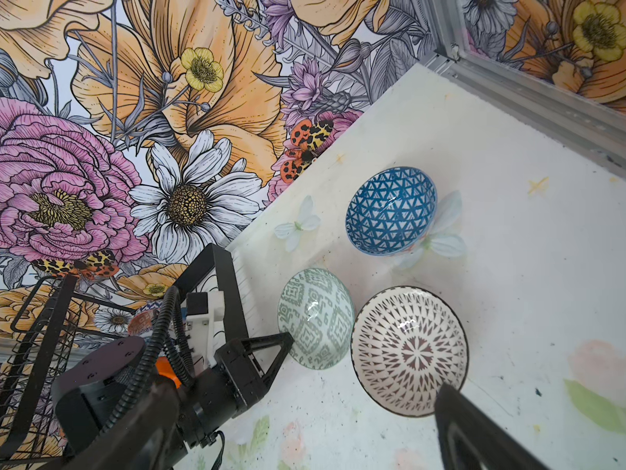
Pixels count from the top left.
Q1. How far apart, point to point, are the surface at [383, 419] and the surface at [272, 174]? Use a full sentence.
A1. distance from the surface at [383, 419] to the surface at [272, 174] is roughly 466 mm

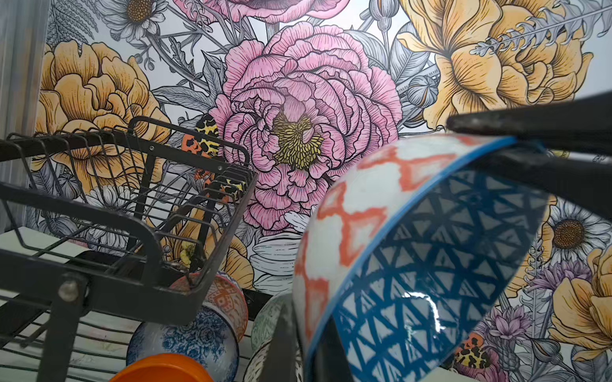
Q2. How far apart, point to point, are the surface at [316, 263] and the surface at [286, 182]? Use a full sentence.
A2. distance from the surface at [316, 263] to the surface at [286, 182] is roughly 407 mm

